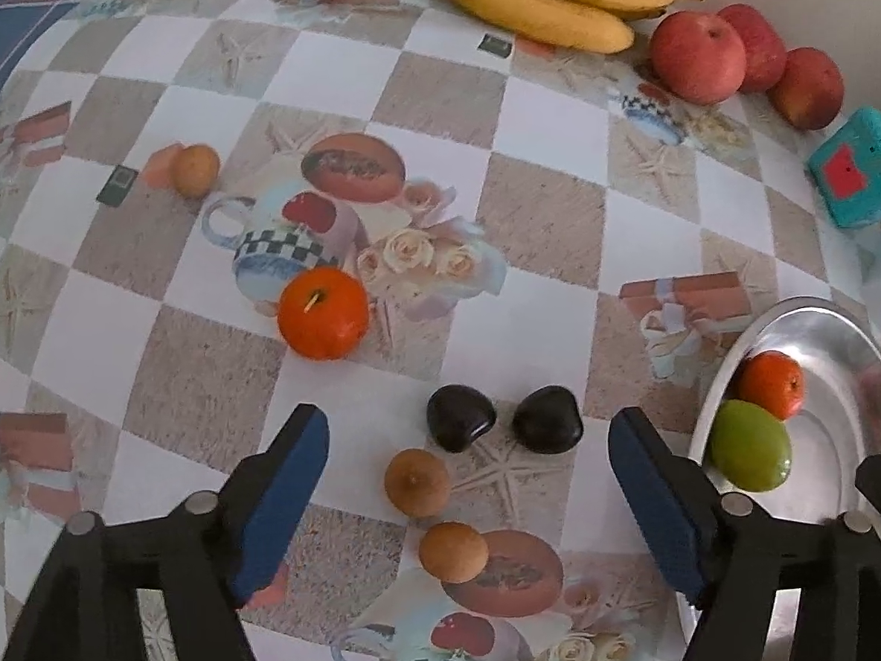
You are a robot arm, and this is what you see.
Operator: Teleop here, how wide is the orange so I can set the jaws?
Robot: 3.6 cm
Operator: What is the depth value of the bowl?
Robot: 21.8 cm
